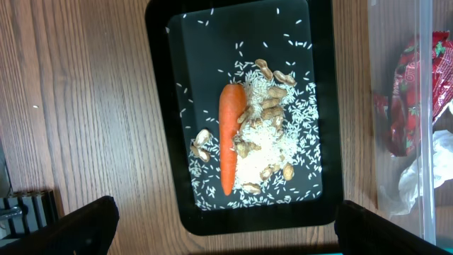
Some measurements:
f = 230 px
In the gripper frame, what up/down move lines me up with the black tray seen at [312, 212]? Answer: Go 15.5 centimeters down.
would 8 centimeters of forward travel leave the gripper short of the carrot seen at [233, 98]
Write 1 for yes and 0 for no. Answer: 1
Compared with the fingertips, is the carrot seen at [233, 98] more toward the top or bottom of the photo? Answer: The carrot seen at [233, 98] is nearer the top of the photo than the fingertips.
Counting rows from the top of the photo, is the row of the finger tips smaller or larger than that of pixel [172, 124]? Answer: The row number is larger for the finger tips.
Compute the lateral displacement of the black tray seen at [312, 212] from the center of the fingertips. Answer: Around 11.0 centimeters to the right.
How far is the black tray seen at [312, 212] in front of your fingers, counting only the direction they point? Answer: 14.7 centimeters ahead.
